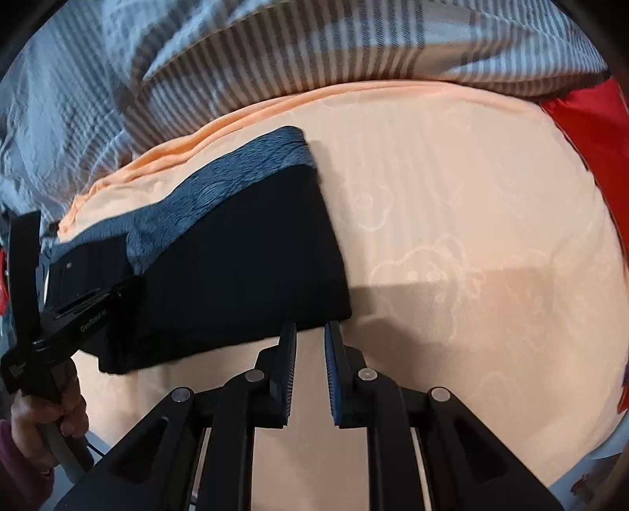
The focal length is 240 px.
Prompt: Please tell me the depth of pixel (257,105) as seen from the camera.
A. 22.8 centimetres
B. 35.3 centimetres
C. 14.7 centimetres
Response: A

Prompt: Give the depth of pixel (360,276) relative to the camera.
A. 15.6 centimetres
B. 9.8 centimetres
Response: A

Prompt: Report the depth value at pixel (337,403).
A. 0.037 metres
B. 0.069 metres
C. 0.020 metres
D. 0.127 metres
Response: B

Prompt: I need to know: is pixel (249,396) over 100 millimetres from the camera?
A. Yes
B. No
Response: B

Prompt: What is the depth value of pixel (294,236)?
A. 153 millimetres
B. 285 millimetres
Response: A

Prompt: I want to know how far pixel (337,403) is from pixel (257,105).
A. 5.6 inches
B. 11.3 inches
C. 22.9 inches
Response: B

